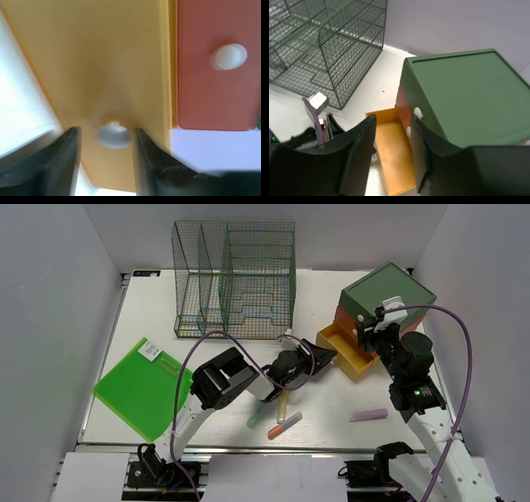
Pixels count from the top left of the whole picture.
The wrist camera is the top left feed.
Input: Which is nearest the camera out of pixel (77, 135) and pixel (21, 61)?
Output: Pixel (21, 61)
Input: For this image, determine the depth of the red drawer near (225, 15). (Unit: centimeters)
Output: ~16.6 centimetres
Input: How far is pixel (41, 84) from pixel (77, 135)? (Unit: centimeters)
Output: ~4.1 centimetres
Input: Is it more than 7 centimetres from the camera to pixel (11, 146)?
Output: Yes
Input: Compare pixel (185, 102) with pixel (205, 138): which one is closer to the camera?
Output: Pixel (185, 102)
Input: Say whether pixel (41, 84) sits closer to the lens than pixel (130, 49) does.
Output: No
